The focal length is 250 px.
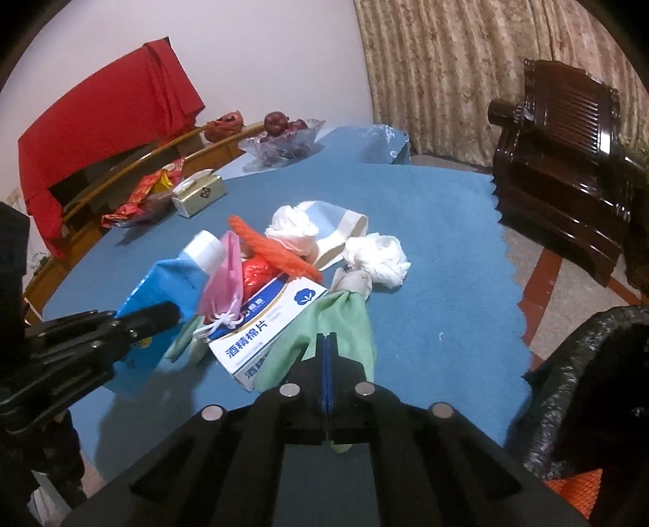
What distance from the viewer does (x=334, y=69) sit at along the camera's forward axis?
5.420ft

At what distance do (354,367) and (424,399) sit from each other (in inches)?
3.55

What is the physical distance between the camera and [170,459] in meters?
0.04

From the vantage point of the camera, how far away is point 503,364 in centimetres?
14.6

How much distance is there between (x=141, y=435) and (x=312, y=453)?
17.0 cm

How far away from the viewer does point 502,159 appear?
0.84 m

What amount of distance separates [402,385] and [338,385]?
3.87 inches

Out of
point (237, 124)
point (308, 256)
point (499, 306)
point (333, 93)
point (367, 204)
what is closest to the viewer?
point (499, 306)

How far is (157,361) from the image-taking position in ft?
0.46

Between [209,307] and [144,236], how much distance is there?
1.716 ft

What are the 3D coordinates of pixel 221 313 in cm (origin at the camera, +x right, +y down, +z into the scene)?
(-8.0, 2.9, 18.2)

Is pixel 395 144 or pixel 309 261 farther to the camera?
pixel 395 144

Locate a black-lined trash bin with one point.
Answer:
[588,385]

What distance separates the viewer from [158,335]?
138mm

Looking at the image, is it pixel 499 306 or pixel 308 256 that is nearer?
pixel 499 306

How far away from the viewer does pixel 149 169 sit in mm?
1018

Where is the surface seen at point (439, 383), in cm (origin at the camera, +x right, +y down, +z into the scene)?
(8.2, 7.7, 15.3)

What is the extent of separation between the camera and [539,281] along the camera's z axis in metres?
0.72
